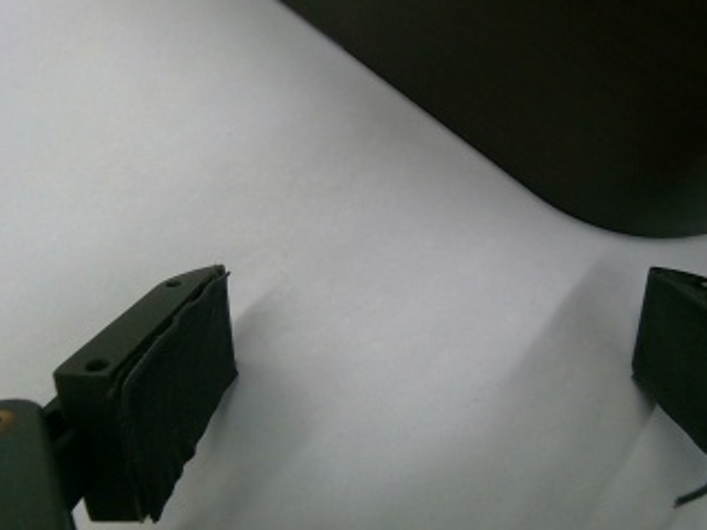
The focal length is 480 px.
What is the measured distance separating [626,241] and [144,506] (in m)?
0.106

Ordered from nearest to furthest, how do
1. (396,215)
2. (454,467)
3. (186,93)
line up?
(454,467)
(396,215)
(186,93)

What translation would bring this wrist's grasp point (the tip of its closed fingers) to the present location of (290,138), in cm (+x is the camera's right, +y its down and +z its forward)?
(-3.5, -4.1, 1.4)

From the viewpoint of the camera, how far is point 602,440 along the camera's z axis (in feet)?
0.297

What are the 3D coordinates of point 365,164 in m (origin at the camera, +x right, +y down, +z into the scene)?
(0.003, -0.025, 0.121)

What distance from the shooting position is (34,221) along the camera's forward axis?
0.401 feet

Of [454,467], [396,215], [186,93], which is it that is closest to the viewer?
[454,467]

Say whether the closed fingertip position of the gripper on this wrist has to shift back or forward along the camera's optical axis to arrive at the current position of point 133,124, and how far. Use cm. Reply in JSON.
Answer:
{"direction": "forward", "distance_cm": 2.0}

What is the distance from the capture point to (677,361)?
0.076 meters

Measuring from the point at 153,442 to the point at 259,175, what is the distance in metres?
0.074

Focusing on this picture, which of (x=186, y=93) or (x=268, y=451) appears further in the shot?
(x=186, y=93)

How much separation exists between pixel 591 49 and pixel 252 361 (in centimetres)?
8.6

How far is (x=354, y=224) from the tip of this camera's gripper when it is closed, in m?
0.025

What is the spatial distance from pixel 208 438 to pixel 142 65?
0.107 meters

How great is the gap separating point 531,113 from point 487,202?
0.079 feet

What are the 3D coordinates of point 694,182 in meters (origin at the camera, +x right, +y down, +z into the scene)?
(0.065, -0.016, 0.086)

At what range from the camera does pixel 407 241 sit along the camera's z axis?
4.39 inches

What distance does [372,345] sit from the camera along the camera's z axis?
0.336 feet

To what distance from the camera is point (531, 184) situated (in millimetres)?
111

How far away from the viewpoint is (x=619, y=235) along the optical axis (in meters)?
0.107

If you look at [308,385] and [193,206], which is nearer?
[308,385]

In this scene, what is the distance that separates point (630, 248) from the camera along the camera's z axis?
0.348ft

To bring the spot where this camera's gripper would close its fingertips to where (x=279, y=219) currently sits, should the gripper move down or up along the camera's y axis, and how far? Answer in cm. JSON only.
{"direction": "up", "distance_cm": 1.8}

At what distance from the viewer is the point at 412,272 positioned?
0.108 metres

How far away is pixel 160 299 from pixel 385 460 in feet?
0.168

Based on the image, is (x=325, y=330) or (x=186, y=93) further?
(x=186, y=93)

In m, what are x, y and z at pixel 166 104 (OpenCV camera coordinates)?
(-0.051, -0.044, 0.135)
